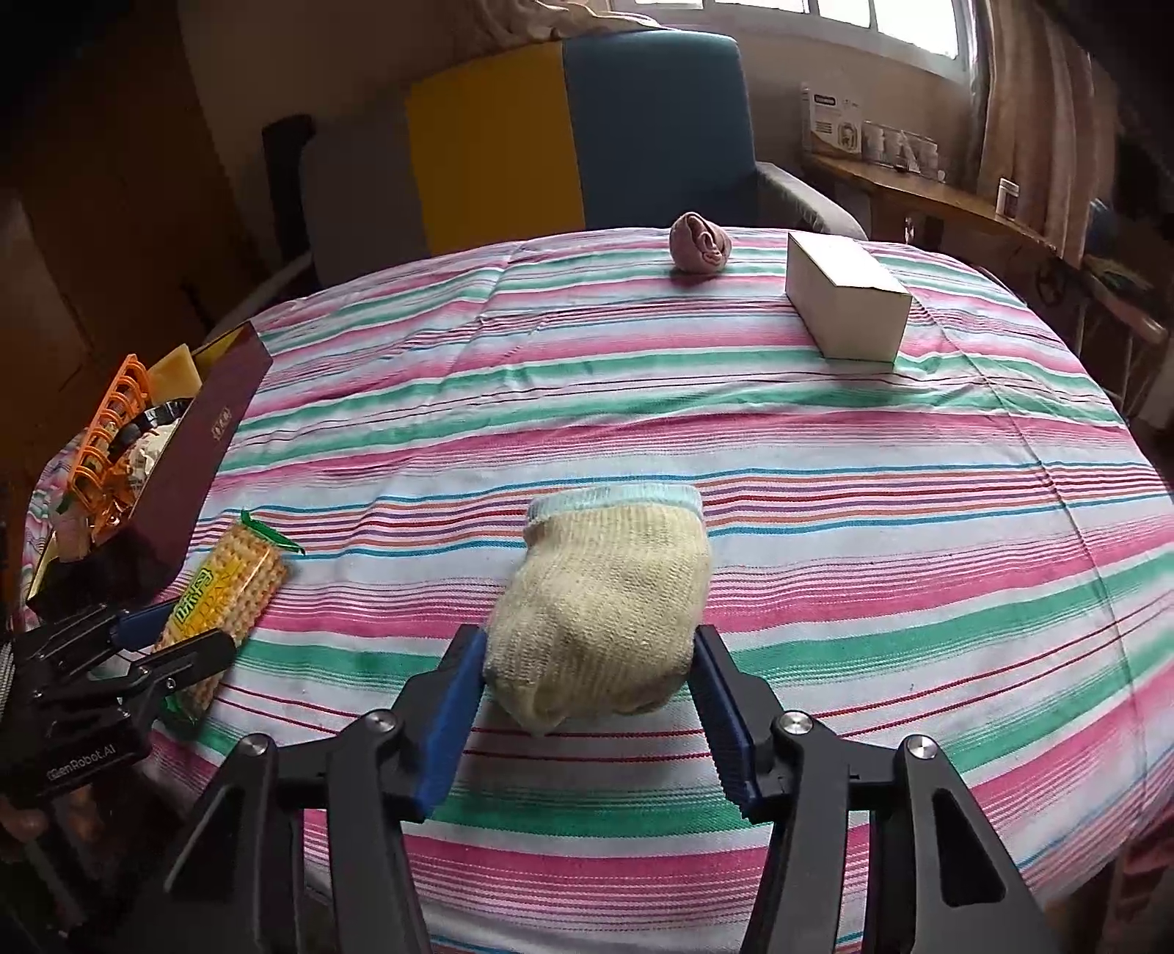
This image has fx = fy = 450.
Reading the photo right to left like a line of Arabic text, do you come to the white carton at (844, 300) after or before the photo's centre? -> Before
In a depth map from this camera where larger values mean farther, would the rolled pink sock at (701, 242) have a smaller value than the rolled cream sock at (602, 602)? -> No
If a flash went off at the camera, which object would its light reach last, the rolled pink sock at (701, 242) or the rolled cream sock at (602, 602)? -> The rolled pink sock
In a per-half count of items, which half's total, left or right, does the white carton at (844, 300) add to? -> Right
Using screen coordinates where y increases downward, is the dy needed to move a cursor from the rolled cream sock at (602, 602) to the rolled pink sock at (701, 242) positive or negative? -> Negative
